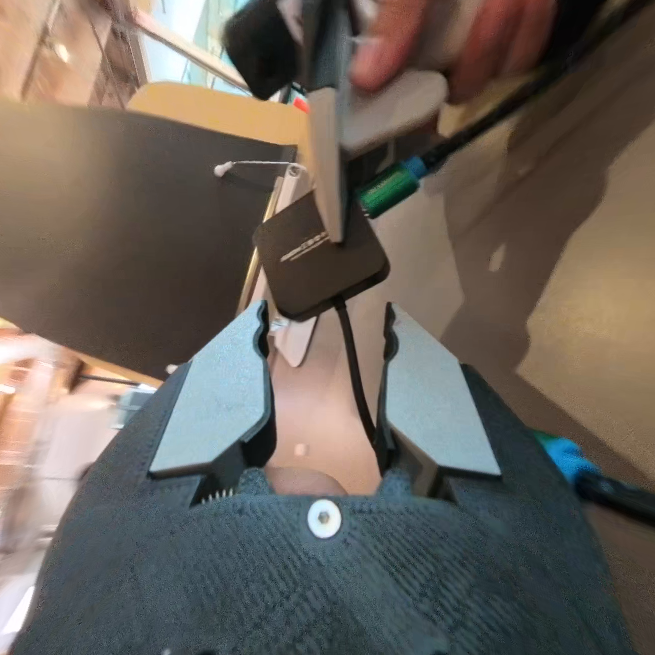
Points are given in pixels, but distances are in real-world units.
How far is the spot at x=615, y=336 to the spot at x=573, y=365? They're about 1.7 cm apart.
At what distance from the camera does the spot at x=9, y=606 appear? Looks like 428.0 cm.
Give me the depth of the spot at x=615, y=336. About 10.3 cm.
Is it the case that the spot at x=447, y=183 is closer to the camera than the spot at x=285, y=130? Yes.
